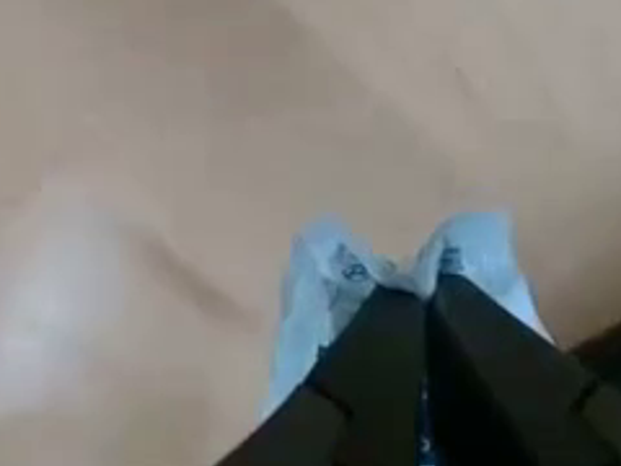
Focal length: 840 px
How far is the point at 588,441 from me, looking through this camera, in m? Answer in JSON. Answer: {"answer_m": 0.06}
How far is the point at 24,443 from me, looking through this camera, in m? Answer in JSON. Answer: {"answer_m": 0.23}
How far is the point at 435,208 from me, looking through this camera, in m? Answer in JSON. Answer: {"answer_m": 0.18}
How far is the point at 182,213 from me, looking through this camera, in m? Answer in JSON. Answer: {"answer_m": 0.18}
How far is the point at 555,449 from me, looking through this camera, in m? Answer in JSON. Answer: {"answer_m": 0.06}
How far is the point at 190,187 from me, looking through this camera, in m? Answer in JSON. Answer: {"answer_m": 0.17}
